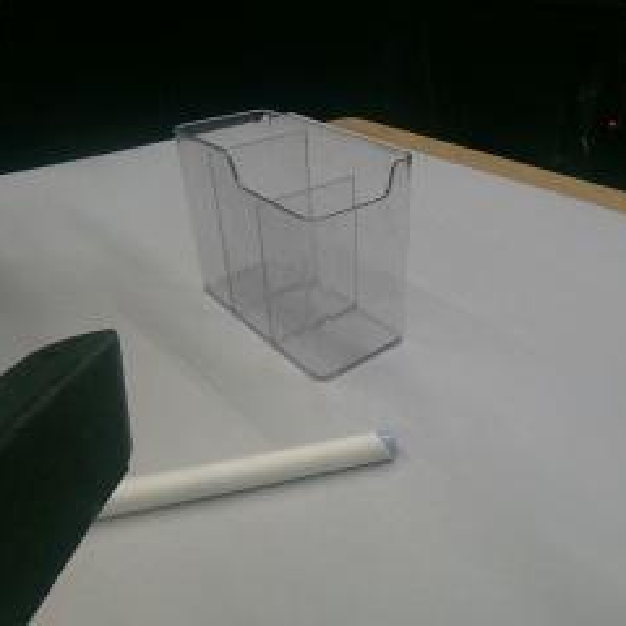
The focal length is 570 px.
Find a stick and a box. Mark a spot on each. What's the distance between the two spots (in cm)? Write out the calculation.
Stick: pixel (249, 473), depth ≈ 22.2 cm
Box: pixel (298, 236), depth ≈ 24.1 cm
Gap in the image plane ≈ 9.7 cm
Depth gap = 24.1 − 22.2 = 1.9 cm
Total distance = √(gap in the image plane² + depth gap²) = √(9.7² + 1.9²) = 9.9 cm
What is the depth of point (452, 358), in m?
0.295
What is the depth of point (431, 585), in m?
0.189
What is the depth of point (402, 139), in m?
0.712
